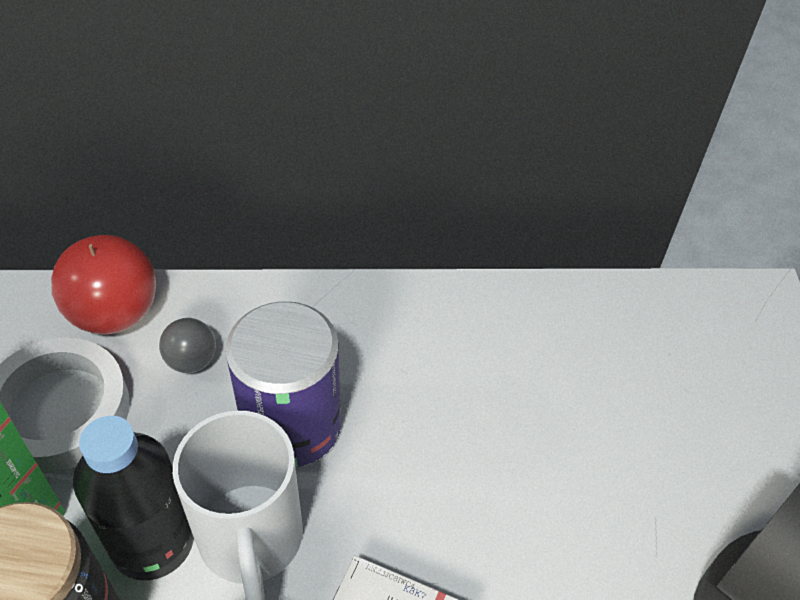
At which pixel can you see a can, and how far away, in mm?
(289, 374), 587 mm

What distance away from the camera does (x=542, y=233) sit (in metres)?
1.138

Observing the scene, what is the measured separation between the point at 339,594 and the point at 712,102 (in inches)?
26.58

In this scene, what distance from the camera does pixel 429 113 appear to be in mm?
980

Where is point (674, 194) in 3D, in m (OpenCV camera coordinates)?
(0.327, -0.126, 1.090)

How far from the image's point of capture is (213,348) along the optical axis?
0.701 metres

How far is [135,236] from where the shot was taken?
1.120m

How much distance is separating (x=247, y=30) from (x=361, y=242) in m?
0.330

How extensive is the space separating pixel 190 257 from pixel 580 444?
63.5 centimetres

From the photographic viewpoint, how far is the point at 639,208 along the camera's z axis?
110.7 cm

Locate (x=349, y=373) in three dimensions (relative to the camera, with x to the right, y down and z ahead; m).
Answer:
(-0.040, 0.058, 0.720)

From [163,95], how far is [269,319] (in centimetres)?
43.6

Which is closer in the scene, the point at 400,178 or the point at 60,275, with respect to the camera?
the point at 60,275

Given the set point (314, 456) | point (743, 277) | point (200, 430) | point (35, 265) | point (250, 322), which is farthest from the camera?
point (35, 265)

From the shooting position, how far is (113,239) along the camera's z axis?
709 millimetres

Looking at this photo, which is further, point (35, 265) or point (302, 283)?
point (35, 265)

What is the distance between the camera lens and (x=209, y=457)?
601 mm

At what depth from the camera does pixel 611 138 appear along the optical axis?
101.6 centimetres
